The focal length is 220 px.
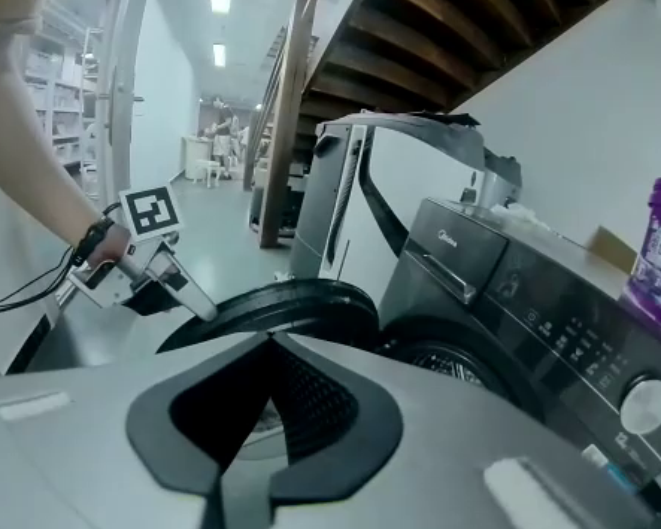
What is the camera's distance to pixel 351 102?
1.539 metres

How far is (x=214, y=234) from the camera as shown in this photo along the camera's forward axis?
1.821 meters

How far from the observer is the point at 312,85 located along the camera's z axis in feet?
4.128

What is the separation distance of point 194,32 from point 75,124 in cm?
205.9

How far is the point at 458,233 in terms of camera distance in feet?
1.264

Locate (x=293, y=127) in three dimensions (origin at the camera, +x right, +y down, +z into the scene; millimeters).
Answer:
(-235, -988, 1424)

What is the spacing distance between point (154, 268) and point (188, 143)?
379.0 cm

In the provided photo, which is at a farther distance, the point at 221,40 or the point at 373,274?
the point at 221,40

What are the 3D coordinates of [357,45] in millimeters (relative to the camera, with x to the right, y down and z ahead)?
(251, -1328, 1032)

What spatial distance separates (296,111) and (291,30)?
585 mm

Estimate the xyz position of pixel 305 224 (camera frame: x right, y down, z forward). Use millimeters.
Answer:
(-120, -194, 1079)

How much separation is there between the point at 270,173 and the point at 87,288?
5.296 ft

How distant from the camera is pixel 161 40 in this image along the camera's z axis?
1.282 m

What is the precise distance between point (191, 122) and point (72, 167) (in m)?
2.227

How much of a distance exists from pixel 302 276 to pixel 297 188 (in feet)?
3.576

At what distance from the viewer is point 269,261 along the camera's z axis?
1.693 meters

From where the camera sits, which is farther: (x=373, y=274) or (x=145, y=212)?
(x=373, y=274)

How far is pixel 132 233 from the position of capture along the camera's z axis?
17.7 cm

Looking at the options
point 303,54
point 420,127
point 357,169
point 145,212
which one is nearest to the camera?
point 145,212

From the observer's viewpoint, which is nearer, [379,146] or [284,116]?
[379,146]

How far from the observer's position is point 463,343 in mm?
380

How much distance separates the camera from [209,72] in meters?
2.523

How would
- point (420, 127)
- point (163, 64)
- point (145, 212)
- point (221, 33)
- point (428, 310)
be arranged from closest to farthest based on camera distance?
point (145, 212) < point (428, 310) < point (420, 127) < point (163, 64) < point (221, 33)
